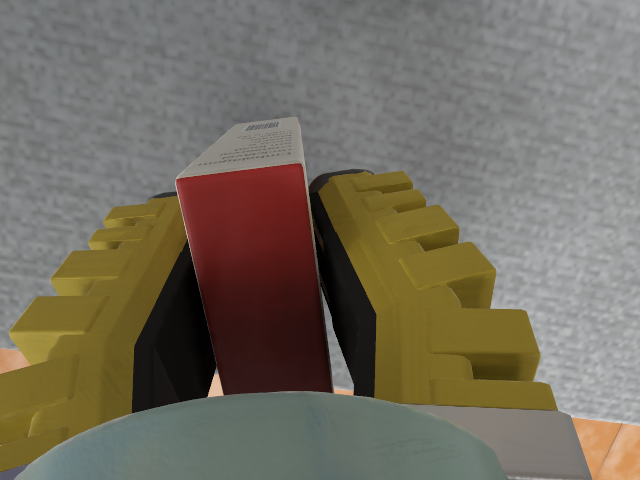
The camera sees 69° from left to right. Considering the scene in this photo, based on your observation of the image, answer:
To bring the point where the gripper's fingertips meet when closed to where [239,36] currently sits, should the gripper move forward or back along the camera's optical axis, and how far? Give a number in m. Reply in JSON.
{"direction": "forward", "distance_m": 0.071}

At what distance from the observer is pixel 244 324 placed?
9.3 centimetres

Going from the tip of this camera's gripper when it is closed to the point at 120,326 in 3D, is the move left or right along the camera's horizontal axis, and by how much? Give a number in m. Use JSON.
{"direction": "left", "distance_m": 0.021}

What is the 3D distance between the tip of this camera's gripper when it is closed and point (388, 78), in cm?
11.5

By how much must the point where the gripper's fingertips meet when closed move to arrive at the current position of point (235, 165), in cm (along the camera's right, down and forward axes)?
(-0.3, -1.8, -3.2)

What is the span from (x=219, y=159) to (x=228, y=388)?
47mm

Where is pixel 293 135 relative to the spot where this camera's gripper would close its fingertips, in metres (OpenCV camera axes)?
(0.006, -0.030, -0.001)

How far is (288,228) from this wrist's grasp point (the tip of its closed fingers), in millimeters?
32

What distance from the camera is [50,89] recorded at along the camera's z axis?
19.1cm

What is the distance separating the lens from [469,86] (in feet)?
0.655

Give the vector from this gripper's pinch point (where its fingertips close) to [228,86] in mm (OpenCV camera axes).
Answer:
(-25, -68, 77)

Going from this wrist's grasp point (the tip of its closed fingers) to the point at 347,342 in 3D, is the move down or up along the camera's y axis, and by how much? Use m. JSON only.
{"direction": "down", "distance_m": 0.017}

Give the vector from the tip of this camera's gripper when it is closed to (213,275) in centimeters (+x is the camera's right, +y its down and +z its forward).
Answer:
(-0.8, 0.2, -2.9)

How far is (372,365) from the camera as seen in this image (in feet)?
0.232

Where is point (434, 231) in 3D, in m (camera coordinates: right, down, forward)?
(0.022, -0.002, 0.091)

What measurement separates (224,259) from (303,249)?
1.5 cm

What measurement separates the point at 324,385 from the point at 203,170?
51 millimetres

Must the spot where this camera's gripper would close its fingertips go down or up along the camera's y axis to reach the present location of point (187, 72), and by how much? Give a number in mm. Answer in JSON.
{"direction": "up", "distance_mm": 73}

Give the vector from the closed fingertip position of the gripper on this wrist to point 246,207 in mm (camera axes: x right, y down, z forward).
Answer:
(-1, -10, -33)

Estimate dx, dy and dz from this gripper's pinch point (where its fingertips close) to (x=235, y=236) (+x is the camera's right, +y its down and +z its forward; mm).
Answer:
(-3, -5, -31)
